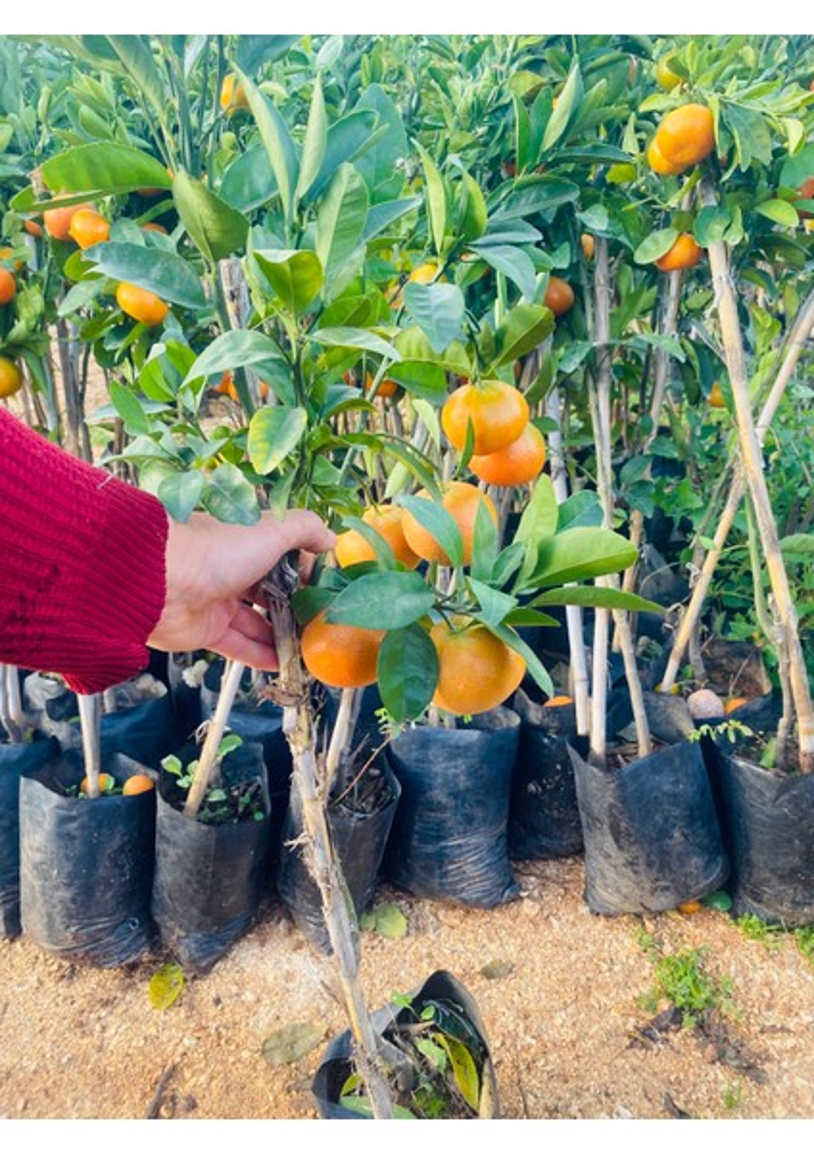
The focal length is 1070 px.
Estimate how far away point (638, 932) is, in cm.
137.9
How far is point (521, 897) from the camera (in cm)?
146.3
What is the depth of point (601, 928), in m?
1.399
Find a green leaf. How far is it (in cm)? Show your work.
Position in the image: (275, 141)
Endpoints: (239, 70), (292, 212)
Apparent span = √((292 - 239)² + (212 - 70)²) = 152 px
Actual span ≈ 8.5 cm
Distance = focal length · actual span / apparent span = 1070 · 8.5 / 152 = 59.8 cm
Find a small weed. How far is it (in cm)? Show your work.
Position in the image: (688, 985)
Endpoints: (646, 949), (730, 1014)
Apparent span = √((730 - 646)² + (1014 - 949)²) = 106 px
Actual span ≈ 12.7 cm
Distance = focal length · actual span / apparent span = 1070 · 12.7 / 106 = 128.2 cm
